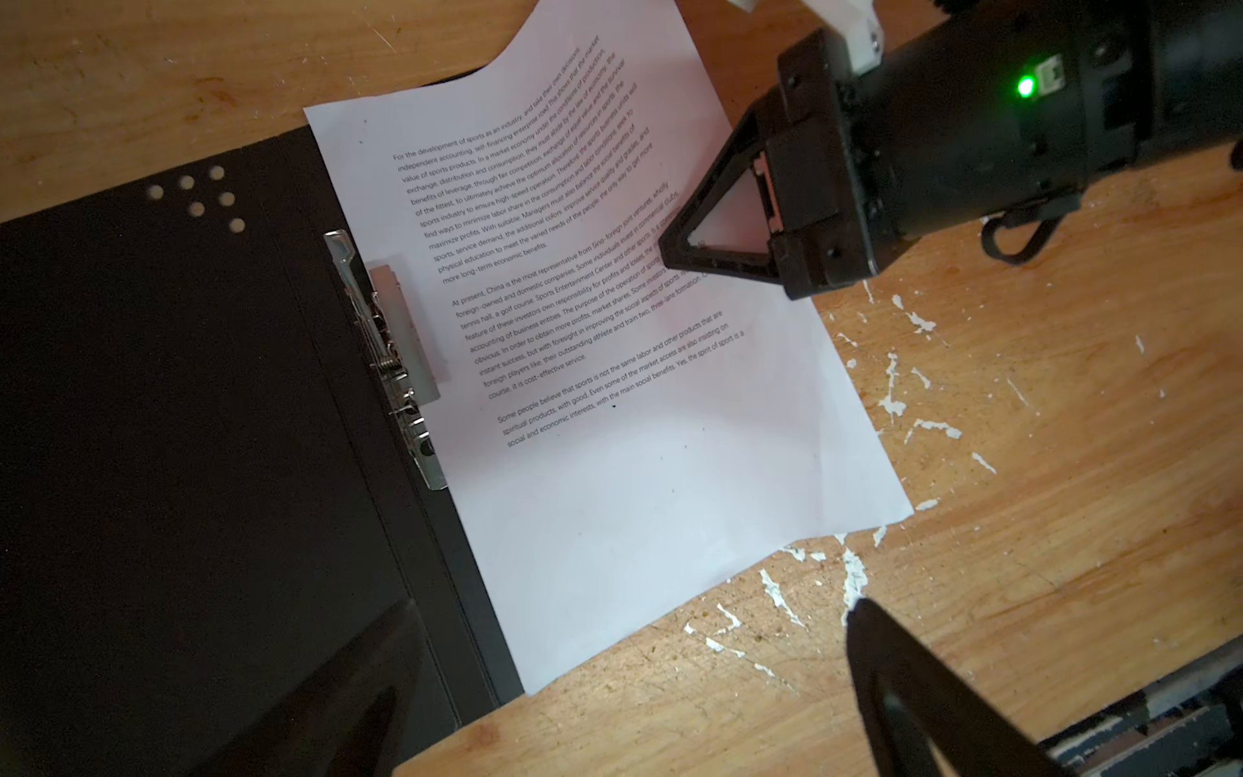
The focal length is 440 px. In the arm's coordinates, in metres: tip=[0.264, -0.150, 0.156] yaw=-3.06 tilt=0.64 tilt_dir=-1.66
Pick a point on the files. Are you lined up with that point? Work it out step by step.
Files: pixel (639, 457)
Where the gripper would land if lowered straight down: (590, 523)
Gap right in the picture ≈ 0.027 m
Gap up in the picture ≈ 0.033 m
Picture right, in the arm's axes = (cos(yaw), sin(yaw)) = (cos(-3.06), sin(-3.06)) = (-0.997, -0.082)
Picture up, in the arm's axes = (-sin(yaw), cos(yaw)) = (0.082, -0.997)
Move = gap right × picture right + gap up × picture up = 0.027 × (-0.997, -0.082) + 0.033 × (0.082, -0.997) = (-0.024, -0.035) m
New position = tip + move = (0.264, -0.150) + (-0.024, -0.035) = (0.240, -0.185) m
Length of the move = √((-0.024)² + (-0.035)²) = 0.042 m
Lined up (within 0.02 m)? 0.042 ≥ 0.02, so no
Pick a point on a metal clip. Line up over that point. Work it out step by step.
Metal clip: pixel (393, 350)
Where the gripper would land if lowered straight down: (590, 523)
Gap right in the picture ≈ -0.106 m
Gap up in the picture ≈ 0.087 m
Picture right, in the arm's axes = (cos(yaw), sin(yaw)) = (cos(-3.06), sin(-3.06)) = (-0.997, -0.082)
Picture up, in the arm's axes = (-sin(yaw), cos(yaw)) = (0.082, -0.997)
Move = gap right × picture right + gap up × picture up = -0.106 × (-0.997, -0.082) + 0.087 × (0.082, -0.997) = (0.113, -0.078) m
New position = tip + move = (0.264, -0.150) + (0.113, -0.078) = (0.377, -0.228) m
Length of the move = √(0.113² + (-0.078)²) = 0.137 m
Lined up before the move (within 0.02 m)? 0.137 ≥ 0.02, so no
